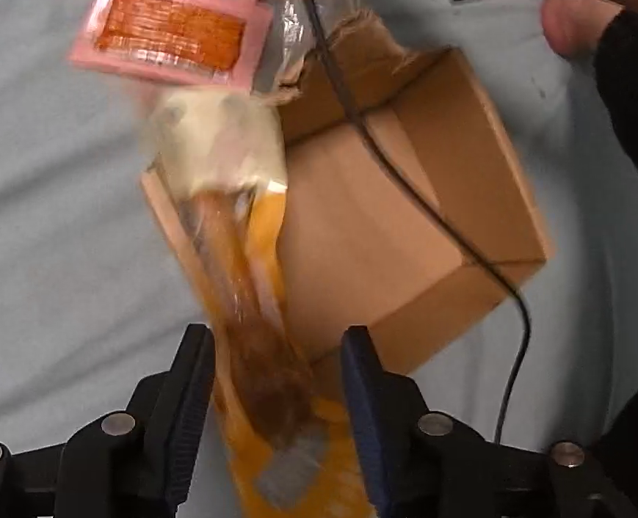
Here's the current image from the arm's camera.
Compute the depth of the point at [29, 465] in camera coordinates. (Unit: centimetres) Answer in JSON.
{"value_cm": 6.3}
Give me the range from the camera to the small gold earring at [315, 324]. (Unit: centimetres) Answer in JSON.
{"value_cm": null}
Where in the image do you see the brown cardboard box, and how far from the camera (in centimetres)? Answer in JSON.
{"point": [471, 178], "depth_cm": 28.2}
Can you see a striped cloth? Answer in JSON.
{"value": false}
